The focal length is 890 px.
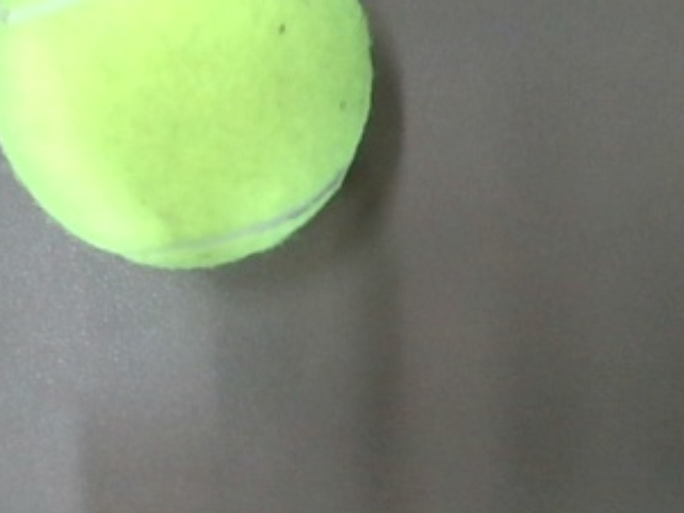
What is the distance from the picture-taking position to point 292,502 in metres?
0.19

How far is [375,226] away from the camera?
0.610 feet

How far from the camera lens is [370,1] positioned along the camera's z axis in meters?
0.18

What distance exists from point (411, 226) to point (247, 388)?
4.8cm

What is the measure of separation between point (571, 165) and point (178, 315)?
8.7cm

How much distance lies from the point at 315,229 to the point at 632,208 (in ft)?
0.22

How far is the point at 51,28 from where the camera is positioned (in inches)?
4.84

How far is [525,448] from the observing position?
19.5 centimetres

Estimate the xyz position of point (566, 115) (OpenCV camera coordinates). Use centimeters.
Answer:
(4.6, -2.9, 19.0)

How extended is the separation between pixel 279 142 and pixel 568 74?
82 millimetres

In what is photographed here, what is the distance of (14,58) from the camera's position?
0.12 m

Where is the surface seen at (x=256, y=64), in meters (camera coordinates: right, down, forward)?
(-0.013, -0.027, 0.128)

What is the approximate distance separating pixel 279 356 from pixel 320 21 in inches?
3.02

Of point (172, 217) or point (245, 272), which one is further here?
point (245, 272)

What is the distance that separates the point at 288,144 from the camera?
133 mm

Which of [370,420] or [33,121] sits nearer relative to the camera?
[33,121]

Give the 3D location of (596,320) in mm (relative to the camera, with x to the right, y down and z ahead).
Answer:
(54, 14, 196)

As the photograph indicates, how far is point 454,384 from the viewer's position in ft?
0.63

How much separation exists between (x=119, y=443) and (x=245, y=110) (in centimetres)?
8.7

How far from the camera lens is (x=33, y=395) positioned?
0.18m
